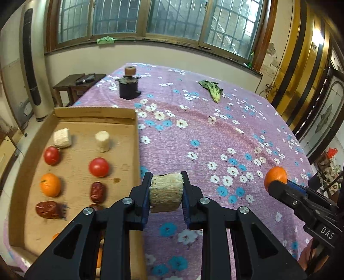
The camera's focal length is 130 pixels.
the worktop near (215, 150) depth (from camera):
272 mm
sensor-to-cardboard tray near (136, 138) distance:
219 mm
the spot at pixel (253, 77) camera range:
1120 mm
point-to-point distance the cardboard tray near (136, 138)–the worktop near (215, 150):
166 mm
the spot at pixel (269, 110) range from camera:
537 mm
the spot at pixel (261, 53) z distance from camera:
889 mm
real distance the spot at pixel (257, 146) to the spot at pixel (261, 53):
1361 mm
